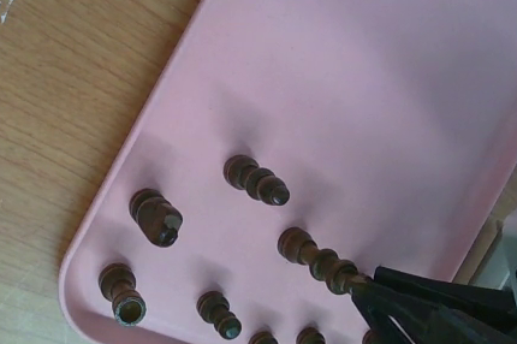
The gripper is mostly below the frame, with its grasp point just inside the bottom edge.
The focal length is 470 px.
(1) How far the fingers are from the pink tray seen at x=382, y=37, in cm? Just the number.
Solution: 20.4
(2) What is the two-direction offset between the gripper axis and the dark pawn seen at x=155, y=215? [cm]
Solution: left by 2.1 / down by 2.6
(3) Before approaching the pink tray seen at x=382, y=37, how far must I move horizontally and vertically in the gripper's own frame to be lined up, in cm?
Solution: right by 9.2 / up by 3.1
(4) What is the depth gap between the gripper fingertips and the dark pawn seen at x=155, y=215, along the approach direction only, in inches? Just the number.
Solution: 3.7
